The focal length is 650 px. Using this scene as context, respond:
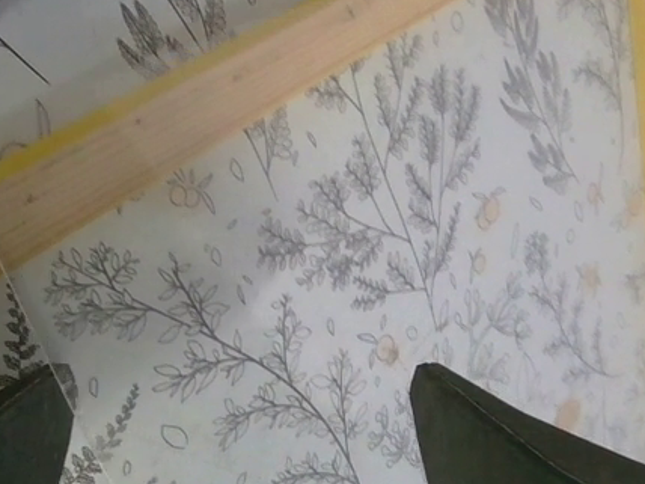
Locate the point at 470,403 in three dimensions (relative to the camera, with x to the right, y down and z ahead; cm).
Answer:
(2.6, 2.8, 11.5)

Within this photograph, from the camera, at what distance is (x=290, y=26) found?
153mm

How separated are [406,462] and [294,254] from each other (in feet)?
0.329

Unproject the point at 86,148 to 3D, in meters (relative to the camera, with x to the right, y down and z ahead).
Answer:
(-0.046, -0.018, 0.125)

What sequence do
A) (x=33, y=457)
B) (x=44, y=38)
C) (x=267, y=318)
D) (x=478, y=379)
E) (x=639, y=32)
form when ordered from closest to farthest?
(x=33, y=457) < (x=44, y=38) < (x=267, y=318) < (x=478, y=379) < (x=639, y=32)

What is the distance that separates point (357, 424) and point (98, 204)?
0.419ft

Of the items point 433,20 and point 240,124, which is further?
point 433,20

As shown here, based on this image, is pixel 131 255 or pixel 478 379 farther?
pixel 478 379

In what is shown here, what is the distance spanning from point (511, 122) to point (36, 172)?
18.3 cm

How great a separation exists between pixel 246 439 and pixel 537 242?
0.497 ft

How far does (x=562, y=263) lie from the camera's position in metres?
0.290

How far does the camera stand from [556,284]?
0.949ft

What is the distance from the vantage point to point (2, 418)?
0.326ft

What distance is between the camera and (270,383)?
0.624ft

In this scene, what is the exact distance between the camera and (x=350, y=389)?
21.4 cm

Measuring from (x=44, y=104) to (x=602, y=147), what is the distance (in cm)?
24.1

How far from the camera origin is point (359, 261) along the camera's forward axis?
20.8 centimetres

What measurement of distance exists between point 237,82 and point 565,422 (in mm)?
251

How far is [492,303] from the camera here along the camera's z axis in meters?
0.260

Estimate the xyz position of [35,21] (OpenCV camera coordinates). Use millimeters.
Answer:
(-61, -46, 134)

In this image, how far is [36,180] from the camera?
0.390 ft

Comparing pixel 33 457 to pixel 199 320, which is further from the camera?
pixel 199 320

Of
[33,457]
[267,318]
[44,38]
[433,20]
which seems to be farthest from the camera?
[433,20]
